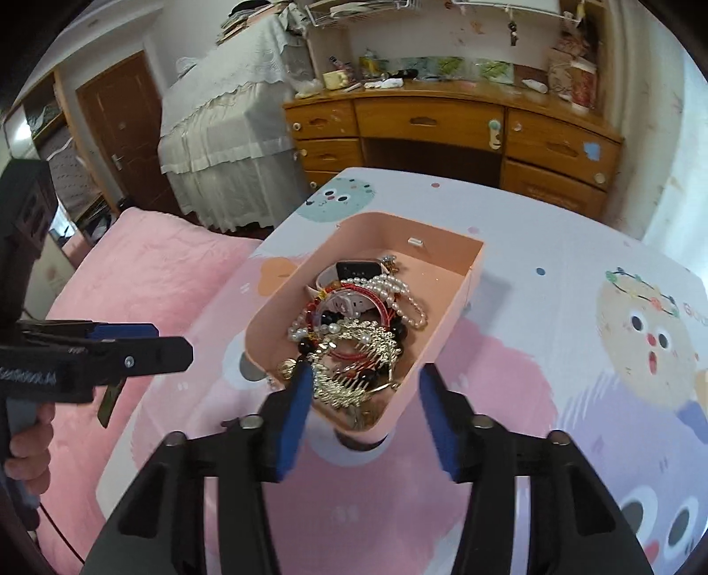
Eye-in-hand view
Order point (527, 333) and point (225, 348) by distance to the camera: which is closest? point (527, 333)
In this image, which is closer: point (353, 369) or point (447, 480)? point (447, 480)
From where the camera stands, is point (319, 516) or point (534, 300) closer? point (319, 516)
Estimate the distance between the camera and point (336, 371). Report lengths in cm. 19.3 cm
How long would a straight line from point (336, 371) to point (534, 300) be? Report lengths in cm. 18.6 cm
